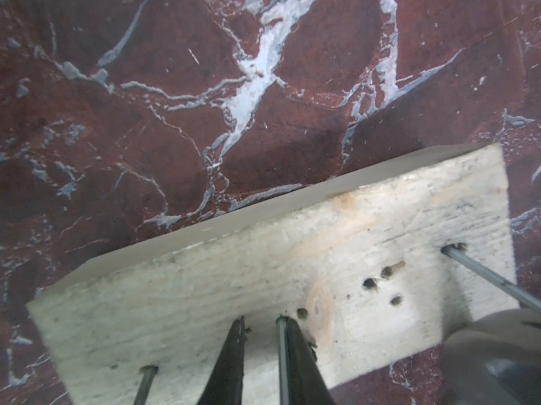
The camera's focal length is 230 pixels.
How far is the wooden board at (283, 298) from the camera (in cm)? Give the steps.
Actual size ~ 19.3 cm
Opposite edges: (58, 372), (508, 225)
Size in pixels = sqrt((508 - 58)**2 + (372 - 225)**2) = 473 px
Distance = focal length * actual size / size in pixels = 230 * 19.3 / 473 = 9.4 cm
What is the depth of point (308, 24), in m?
0.13
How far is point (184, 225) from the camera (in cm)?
13.0
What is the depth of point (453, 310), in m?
0.11
